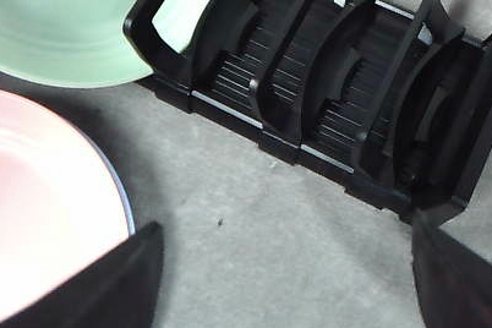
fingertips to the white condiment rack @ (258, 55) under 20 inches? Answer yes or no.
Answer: I don't see any white condiment rack in this image.
